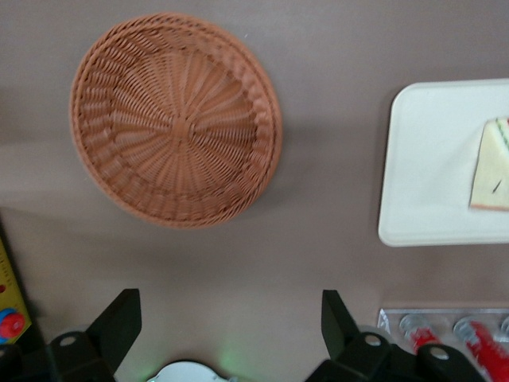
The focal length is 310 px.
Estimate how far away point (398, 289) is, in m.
0.580
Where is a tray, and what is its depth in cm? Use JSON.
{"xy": [429, 158], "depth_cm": 48.3}
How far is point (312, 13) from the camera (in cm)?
41.3
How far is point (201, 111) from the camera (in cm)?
45.1
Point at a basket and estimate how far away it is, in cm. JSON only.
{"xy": [174, 119], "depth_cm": 45.7}
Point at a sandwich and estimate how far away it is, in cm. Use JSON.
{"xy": [493, 166], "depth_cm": 47.4}
